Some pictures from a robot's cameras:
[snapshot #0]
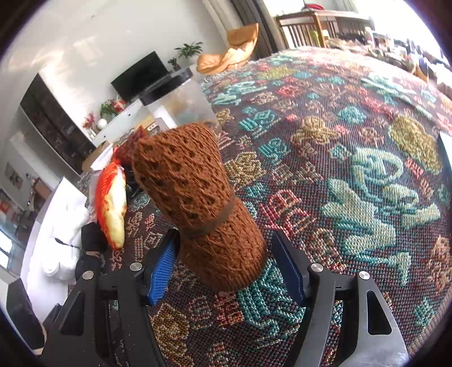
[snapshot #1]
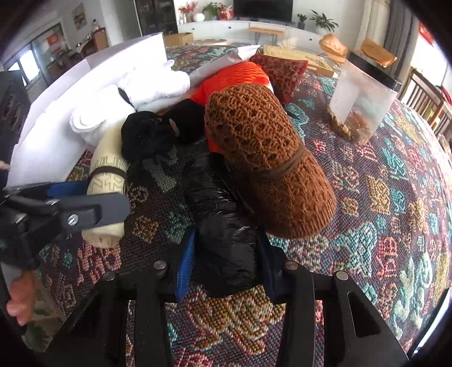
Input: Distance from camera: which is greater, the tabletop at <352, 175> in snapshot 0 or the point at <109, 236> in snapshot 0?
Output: The point at <109, 236> in snapshot 0.
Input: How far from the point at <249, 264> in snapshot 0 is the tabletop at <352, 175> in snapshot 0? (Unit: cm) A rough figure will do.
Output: ~12cm.
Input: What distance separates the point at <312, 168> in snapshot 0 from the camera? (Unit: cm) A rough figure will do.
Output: ~16cm.
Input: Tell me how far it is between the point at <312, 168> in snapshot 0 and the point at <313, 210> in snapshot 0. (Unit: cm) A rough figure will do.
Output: ~5cm.
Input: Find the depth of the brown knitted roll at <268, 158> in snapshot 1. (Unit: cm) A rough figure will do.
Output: ~9cm.
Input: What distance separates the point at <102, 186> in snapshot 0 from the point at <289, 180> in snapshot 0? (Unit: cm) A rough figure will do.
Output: ~26cm.
